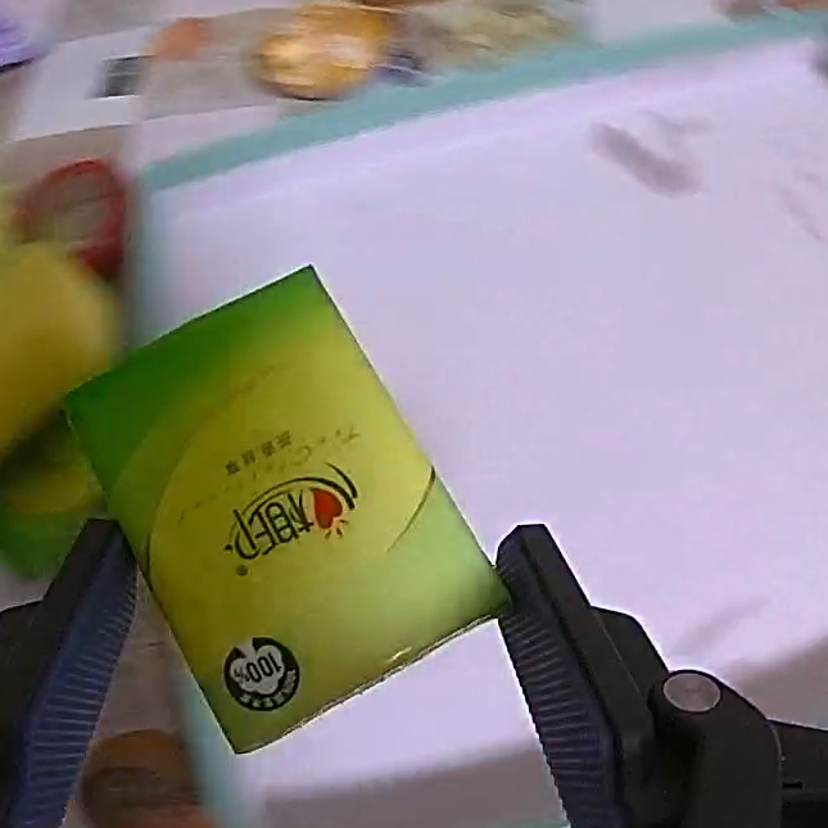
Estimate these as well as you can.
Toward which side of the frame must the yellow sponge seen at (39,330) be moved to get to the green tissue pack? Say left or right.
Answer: right
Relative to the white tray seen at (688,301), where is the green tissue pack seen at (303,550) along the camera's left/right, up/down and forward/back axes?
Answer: left by 12.6 cm, down by 3.9 cm, back by 13.1 cm
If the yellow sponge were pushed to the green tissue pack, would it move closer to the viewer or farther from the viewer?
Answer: closer
